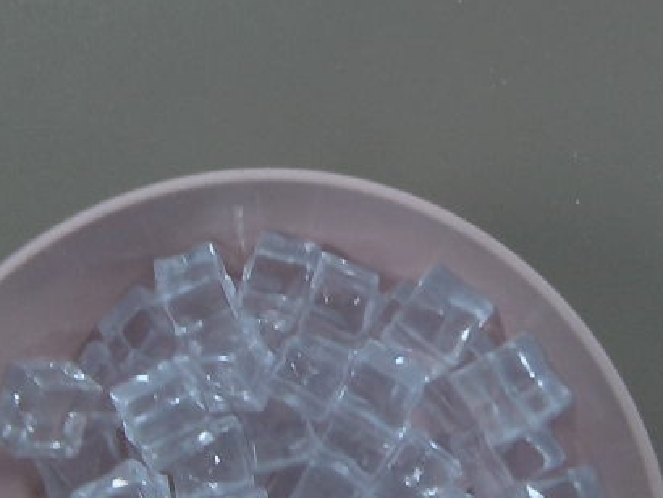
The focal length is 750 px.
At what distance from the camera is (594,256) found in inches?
11.67

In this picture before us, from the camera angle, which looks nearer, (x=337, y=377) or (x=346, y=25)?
(x=337, y=377)

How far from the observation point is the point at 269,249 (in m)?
0.226

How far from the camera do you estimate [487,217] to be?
0.299 meters

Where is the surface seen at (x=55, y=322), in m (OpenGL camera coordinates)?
(-0.080, -0.021, -0.223)

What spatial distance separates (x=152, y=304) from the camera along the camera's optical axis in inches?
9.11

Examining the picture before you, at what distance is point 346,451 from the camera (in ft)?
0.756

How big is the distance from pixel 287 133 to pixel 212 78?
3.9 centimetres

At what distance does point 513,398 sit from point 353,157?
129mm

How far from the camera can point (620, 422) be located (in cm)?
18.9

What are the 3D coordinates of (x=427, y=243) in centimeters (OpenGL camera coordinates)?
(2.7, 0.2, -20.9)

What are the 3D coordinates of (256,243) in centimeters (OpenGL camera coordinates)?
(-2.2, 0.2, -22.6)

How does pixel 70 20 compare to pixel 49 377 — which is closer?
pixel 49 377

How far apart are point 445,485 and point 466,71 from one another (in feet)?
0.561

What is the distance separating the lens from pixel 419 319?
0.226 metres

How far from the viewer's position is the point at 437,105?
0.309m

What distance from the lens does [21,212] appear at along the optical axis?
0.301 m

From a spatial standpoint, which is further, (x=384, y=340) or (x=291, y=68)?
(x=291, y=68)

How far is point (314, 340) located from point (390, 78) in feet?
0.433

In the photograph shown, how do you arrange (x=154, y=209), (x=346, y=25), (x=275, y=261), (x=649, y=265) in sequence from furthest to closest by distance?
(x=346, y=25) → (x=649, y=265) → (x=275, y=261) → (x=154, y=209)

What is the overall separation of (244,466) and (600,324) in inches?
5.86

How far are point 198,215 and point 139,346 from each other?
47 millimetres

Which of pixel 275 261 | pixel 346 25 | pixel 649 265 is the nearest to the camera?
pixel 275 261
